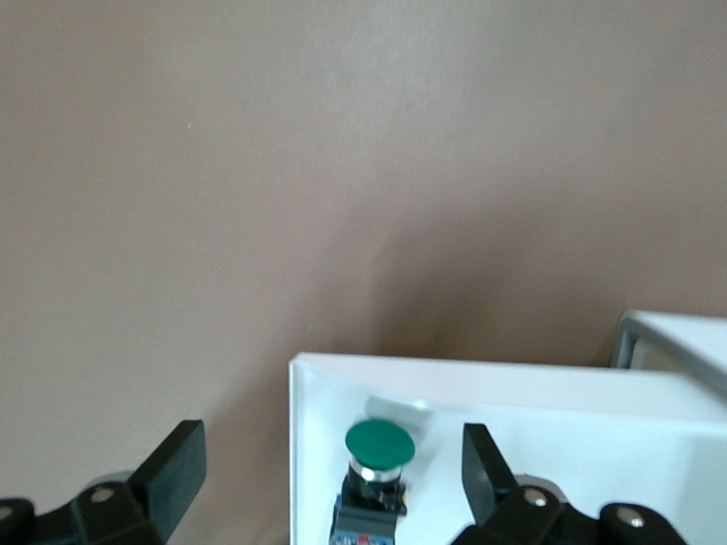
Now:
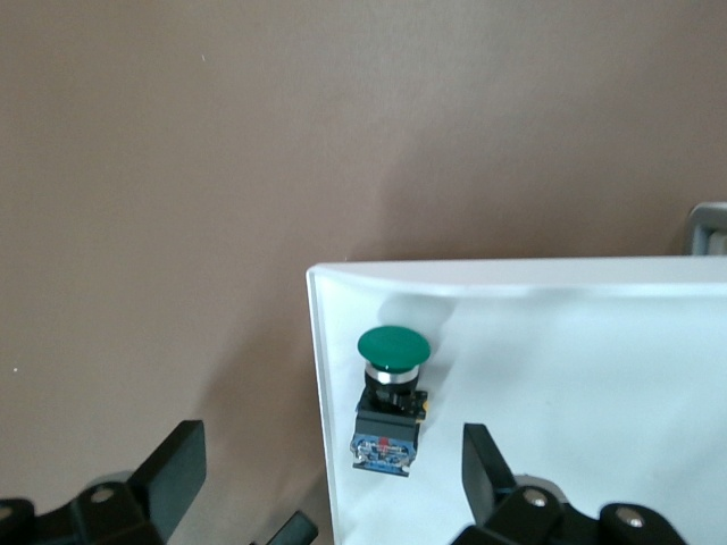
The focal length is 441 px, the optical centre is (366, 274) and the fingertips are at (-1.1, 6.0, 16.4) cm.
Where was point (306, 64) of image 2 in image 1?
[290, 144]
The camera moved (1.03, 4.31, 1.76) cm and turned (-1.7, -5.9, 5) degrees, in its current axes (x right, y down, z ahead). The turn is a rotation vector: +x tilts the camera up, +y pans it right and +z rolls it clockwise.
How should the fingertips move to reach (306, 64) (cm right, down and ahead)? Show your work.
In image 1: (290, 144)
Lens distortion: small
Without the rotation = (290, 144) rotated by (1.7, 5.9, -5) degrees = (324, 137)
Disparity in y = 137 − 64 = 73 px
Pixels from centre = 137 − 274 = -137 px
Depth = (focal length × move down − pixels from centre × move ahead) / disparity = (441 × 4.31 − (-137) × 1.76) / 73 = (1900.71 − (-241.12)) / 73 = 2141.83 / 73 = 29.3 cm
Right of the camera = (x − centre x) × depth / focal length = (306 − 366) × 29.3 / 441 = -4.0 cm
Down from the camera = (y − centre y) × depth / focal length = (64 − 274) × 29.3 / 441 = -14.0 cm
Offset = (right, down, depth) − fingertips = (-4.0, -14.0, 29.3) − (-1.1, 6.0, 16.4) = (-2.9, -20.0, 12.9) cm
Between the fingers? no
